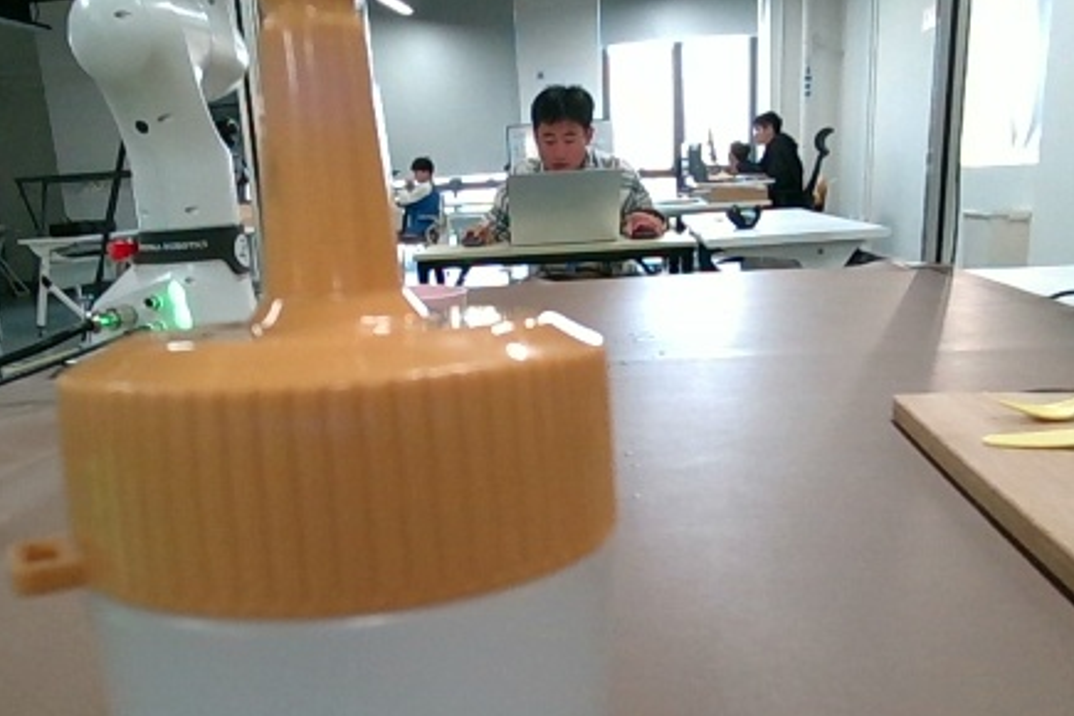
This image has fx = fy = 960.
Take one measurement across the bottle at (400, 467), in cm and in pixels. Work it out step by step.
Real span: about 5.2 cm
Edges: (62, 467), (613, 467)
Apparent span = 613 - 62 = 551 px
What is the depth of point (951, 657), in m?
0.35
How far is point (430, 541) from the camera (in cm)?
8.3
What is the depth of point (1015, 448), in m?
0.54
